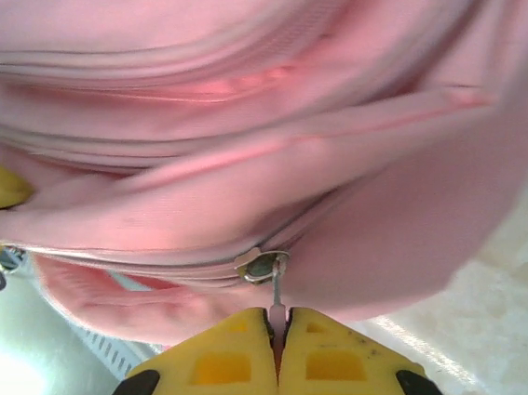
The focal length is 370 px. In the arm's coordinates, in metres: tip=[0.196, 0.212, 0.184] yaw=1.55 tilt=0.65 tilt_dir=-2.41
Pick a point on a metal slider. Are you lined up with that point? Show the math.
Metal slider: pixel (262, 266)
Spot straight below the gripper: (395, 244)
Offset right in the image: about -0.001 m
Offset up in the image: about 0.017 m (measured parallel to the ground, though from here the point appears below the landing spot)
Image right, in the arm's axes = (cos(yaw), sin(yaw)) = (cos(1.55), sin(1.55)) = (0.021, 1.000)
Image up, in the arm's axes = (-sin(yaw), cos(yaw)) = (-1.000, 0.021)
Move = offset right * image right + offset up * image up = -0.001 * (0.021, 1.000) + 0.017 * (-1.000, 0.021) = (-0.017, -0.001) m
Goal = tip + move = (0.196, 0.212) + (-0.017, -0.001) = (0.179, 0.211) m
Length of the move = sqrt((-0.017)^2 + (-0.001)^2) = 0.017 m
Lined up (within 0.02 m)? 0.017 < 0.02, so yes
